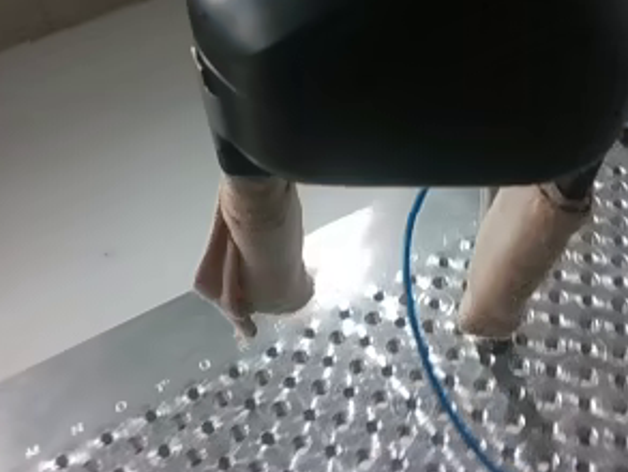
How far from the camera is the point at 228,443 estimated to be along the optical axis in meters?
0.280

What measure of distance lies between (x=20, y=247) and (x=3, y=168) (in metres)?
0.319

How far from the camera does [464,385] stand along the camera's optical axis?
0.282 meters

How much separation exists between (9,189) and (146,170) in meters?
0.321

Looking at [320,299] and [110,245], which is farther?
[110,245]

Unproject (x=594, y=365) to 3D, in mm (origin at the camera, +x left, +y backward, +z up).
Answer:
(-123, -278, -57)

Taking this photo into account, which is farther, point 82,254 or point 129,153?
point 129,153

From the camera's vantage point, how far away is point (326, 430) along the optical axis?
277mm

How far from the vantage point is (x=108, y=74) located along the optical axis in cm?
191.1

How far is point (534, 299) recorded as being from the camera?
1.015 feet

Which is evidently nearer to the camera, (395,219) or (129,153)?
(395,219)

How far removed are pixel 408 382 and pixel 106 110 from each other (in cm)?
164.1

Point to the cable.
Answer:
(412, 299)

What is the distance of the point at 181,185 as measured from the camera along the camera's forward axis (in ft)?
4.920

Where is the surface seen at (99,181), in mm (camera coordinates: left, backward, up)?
(495, -1550, 126)

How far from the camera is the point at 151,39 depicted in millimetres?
2034

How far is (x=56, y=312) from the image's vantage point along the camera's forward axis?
1261 mm

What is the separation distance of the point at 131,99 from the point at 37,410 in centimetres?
159.1
